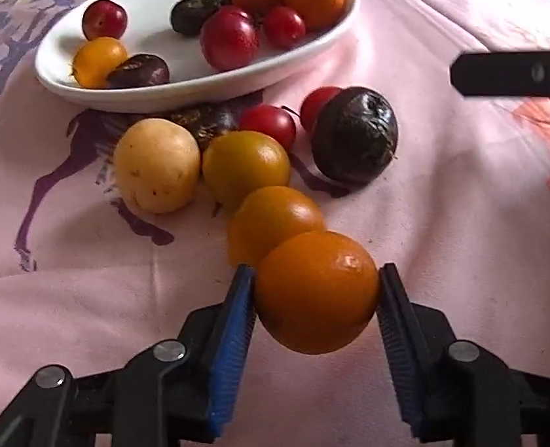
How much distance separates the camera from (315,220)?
0.144 metres

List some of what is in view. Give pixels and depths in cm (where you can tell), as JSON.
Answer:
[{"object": "orange", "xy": [316, 298], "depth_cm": 10.4}, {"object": "white oval dish", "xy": [71, 72]}]

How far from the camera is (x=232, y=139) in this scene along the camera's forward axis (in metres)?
0.169

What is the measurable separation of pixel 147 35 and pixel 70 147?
13.2 centimetres

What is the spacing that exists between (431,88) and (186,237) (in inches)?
6.92

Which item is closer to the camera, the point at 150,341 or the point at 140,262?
the point at 150,341

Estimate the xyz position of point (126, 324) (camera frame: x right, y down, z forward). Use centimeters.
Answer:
(-6.2, 4.2, 15.5)

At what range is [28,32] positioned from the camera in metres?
0.384

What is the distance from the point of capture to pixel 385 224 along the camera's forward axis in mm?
173

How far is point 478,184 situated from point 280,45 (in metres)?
0.163

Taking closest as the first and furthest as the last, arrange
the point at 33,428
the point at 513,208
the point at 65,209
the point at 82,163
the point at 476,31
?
the point at 33,428, the point at 513,208, the point at 65,209, the point at 82,163, the point at 476,31

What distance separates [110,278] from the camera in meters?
0.170

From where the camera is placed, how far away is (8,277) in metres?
0.173

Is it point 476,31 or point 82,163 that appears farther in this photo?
point 476,31

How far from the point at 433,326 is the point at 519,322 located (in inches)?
2.90

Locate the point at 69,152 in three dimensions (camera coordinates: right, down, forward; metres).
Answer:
(-0.131, -0.041, 0.229)

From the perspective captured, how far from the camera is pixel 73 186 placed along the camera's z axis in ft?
0.687

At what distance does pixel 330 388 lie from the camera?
130mm
